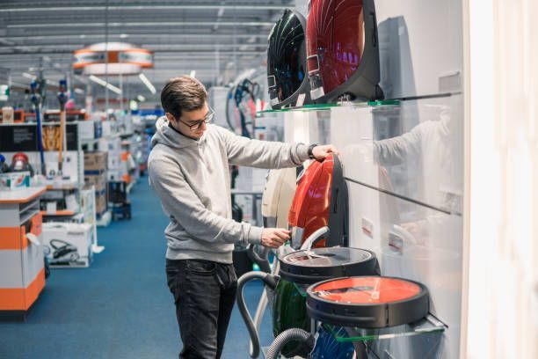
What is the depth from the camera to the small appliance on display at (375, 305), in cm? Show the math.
Edges: (306, 302), (429, 302)
Real size parallel to the image plane: about 36.2 cm
Apparent size = 429 - 306 = 123 px
Focal length: about 640 px
Depth = focal length * real size / apparent size = 640 * 36.2 / 123 = 188.4 cm
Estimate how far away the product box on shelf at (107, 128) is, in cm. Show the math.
Edges: (106, 120), (107, 136)
Real size parallel to the image plane: about 29.5 cm
Apparent size = sqrt((107 - 106)^2 + (136 - 120)^2) = 16 px
Depth = focal length * real size / apparent size = 640 * 29.5 / 16 = 1180.0 cm
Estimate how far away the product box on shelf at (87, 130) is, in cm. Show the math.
Edges: (86, 120), (86, 140)
Real size parallel to the image plane: about 30.4 cm
Apparent size = 140 - 120 = 20 px
Depth = focal length * real size / apparent size = 640 * 30.4 / 20 = 972.8 cm
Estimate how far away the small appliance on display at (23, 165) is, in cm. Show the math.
Edges: (9, 168), (32, 168)
Real size parallel to the image plane: about 26.0 cm
Apparent size = 32 - 9 = 23 px
Depth = focal length * real size / apparent size = 640 * 26.0 / 23 = 723.5 cm
